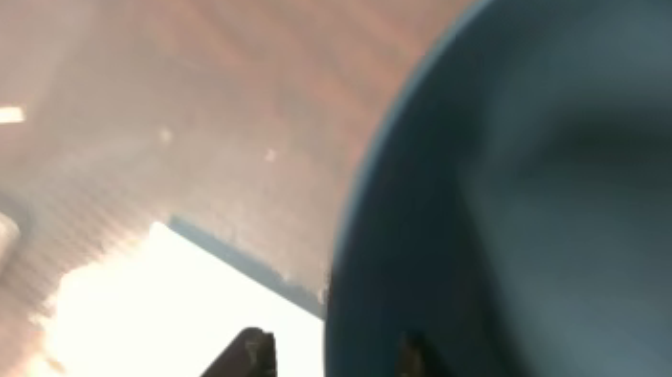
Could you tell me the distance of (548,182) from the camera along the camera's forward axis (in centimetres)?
17.4

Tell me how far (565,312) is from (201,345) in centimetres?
10.3

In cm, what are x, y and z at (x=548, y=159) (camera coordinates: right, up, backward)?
(6.0, 0.8, -17.5)

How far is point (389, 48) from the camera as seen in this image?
0.174 m

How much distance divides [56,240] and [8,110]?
4.3 cm

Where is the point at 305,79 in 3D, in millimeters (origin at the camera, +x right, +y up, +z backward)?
(-9, 32, -177)

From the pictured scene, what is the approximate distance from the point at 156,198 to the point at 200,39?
49mm

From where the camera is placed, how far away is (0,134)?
188mm

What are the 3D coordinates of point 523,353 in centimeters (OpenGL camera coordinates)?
(5.0, -4.3, -16.7)

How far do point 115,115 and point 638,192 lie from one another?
0.150 meters

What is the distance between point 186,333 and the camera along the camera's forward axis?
7.28 inches

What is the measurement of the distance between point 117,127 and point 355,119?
0.234ft

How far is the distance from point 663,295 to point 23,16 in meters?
0.202

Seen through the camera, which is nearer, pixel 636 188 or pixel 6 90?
pixel 636 188

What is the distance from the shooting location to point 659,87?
0.161 metres

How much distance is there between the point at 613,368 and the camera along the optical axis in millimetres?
168

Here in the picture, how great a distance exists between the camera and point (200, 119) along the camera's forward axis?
0.182m

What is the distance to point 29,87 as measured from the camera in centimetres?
18.7

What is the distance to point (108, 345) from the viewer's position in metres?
0.188
